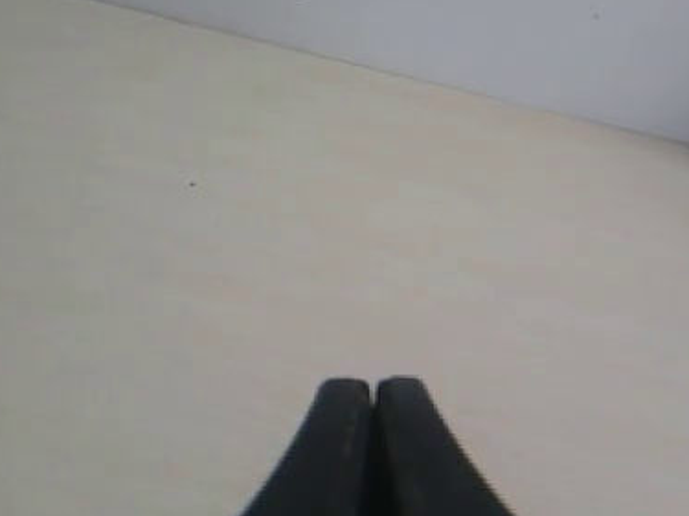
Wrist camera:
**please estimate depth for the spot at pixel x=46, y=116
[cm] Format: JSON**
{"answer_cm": 53.7}

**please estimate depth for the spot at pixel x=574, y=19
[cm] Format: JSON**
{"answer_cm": 63.6}

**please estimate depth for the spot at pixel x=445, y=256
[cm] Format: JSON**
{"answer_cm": 49.5}

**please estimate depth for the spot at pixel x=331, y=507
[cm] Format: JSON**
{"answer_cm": 8.6}

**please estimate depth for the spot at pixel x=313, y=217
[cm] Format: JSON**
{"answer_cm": 50.3}

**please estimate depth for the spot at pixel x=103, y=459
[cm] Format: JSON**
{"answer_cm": 34.4}

